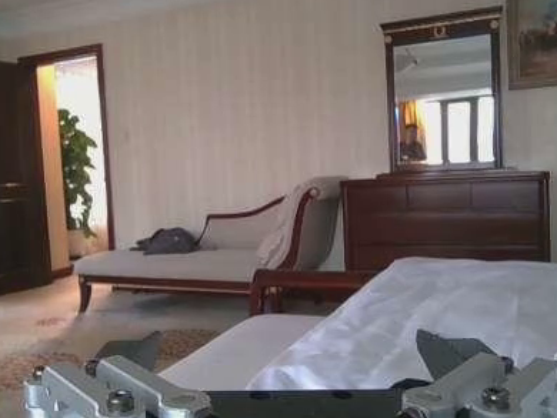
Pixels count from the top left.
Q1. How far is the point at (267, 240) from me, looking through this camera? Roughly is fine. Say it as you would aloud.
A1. three hundred fifty-five centimetres

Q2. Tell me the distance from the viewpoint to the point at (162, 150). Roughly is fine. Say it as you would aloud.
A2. four hundred thirty-three centimetres

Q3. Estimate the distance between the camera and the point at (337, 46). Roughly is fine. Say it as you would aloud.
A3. three hundred seventy-eight centimetres

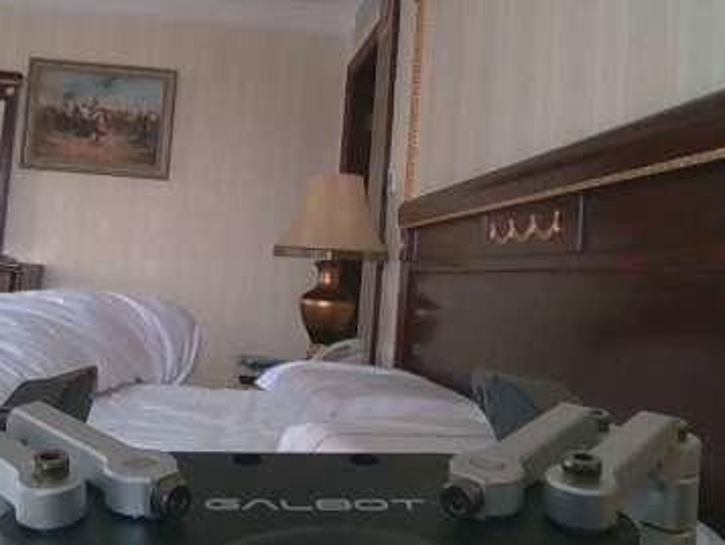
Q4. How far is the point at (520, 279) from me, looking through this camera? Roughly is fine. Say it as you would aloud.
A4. one hundred sixty-five centimetres

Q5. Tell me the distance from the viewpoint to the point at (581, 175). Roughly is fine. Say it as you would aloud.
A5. one hundred thirty-nine centimetres

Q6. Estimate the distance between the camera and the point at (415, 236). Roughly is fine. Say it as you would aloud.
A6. two hundred forty-five centimetres

